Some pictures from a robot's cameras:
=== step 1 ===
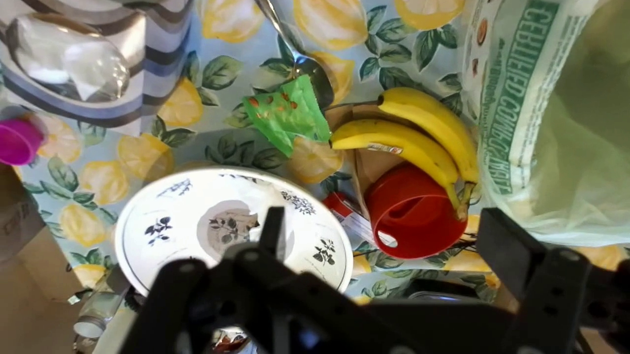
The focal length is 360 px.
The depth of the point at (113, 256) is 604 mm.
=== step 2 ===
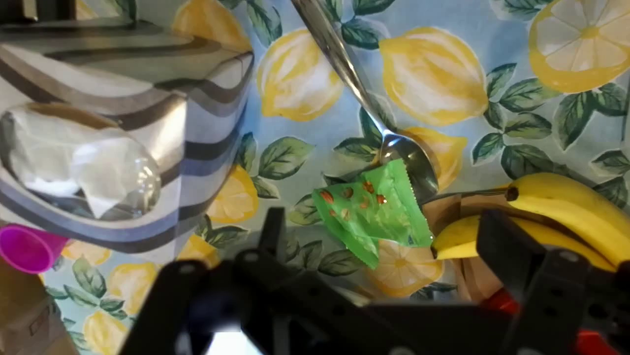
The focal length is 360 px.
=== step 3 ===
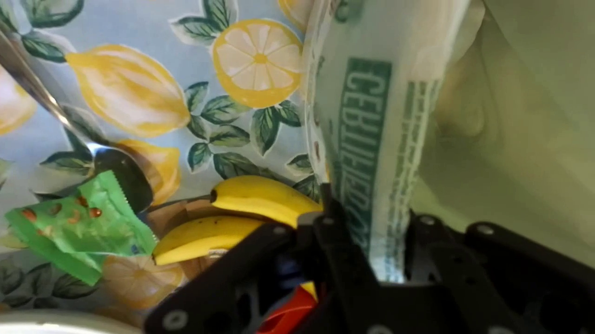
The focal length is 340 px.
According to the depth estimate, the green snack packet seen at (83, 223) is 282 mm from the camera.
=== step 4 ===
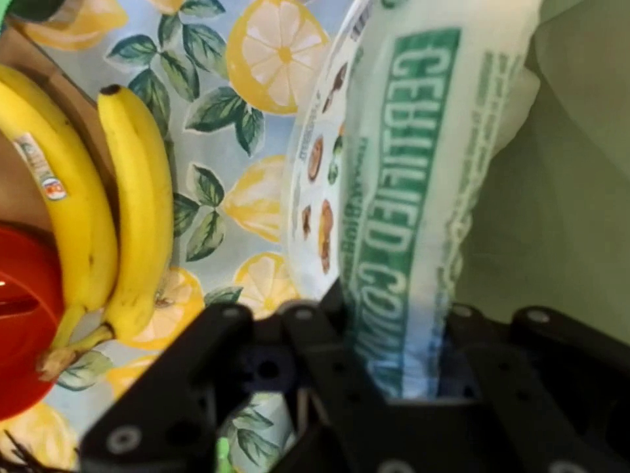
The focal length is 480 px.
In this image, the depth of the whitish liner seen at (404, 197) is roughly 117 mm.
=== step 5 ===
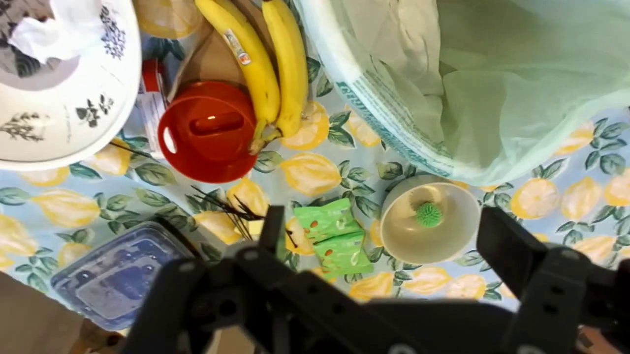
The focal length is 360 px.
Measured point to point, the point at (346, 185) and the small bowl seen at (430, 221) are 145 mm apart.
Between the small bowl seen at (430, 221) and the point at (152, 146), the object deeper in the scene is the small bowl seen at (430, 221).
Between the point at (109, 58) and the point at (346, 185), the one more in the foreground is the point at (109, 58).
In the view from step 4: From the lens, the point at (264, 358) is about 117 mm away.
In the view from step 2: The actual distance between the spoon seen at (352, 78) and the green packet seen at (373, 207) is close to 108 mm.
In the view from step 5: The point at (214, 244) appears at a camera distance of 588 mm.
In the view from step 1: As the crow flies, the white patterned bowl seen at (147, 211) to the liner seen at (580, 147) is 492 mm.
